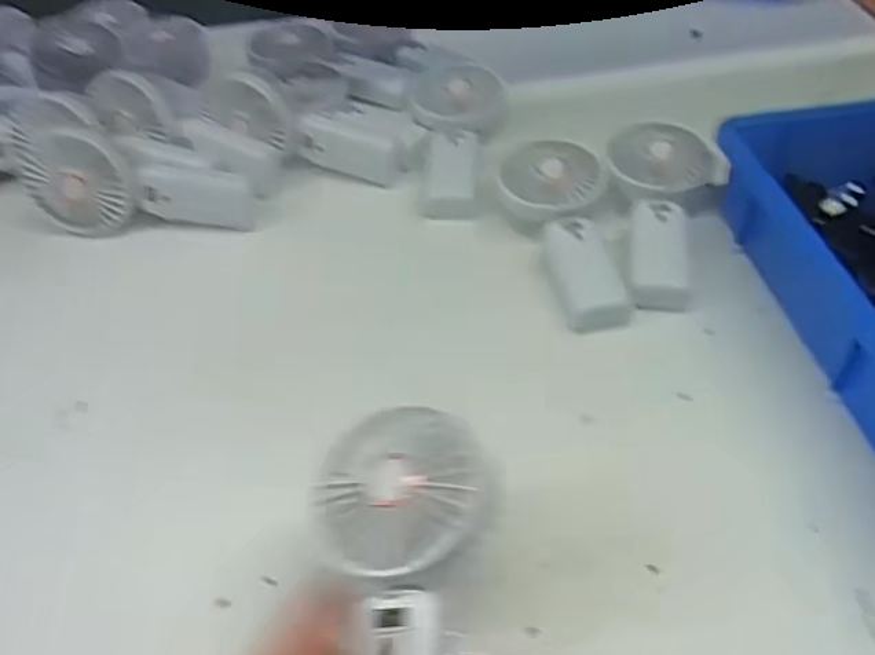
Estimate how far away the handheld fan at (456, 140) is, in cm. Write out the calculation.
Opposite edges: (458, 63), (458, 218)
Actual size ≈ 14.1 cm
Size in pixels = 218 − 63 = 155 px
Focal length ≈ 770 px
Depth = focal length × actual size / size in pixels = 770 × 14.1 / 155 = 70.0 cm
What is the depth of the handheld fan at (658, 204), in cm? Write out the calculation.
Opposite edges: (655, 121), (683, 310)
Actual size ≈ 14.7 cm
Size in pixels = √((683 − 655)² + (310 − 121)²) = 191 px
Depth = focal length × actual size / size in pixels = 770 × 14.7 / 191 = 59.3 cm
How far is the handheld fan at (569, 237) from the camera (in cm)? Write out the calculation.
Opposite edges: (544, 141), (580, 331)
Actual size ≈ 14.9 cm
Size in pixels = √((580 − 544)² + (331 − 141)²) = 193 px
Depth = focal length × actual size / size in pixels = 770 × 14.9 / 193 = 59.4 cm
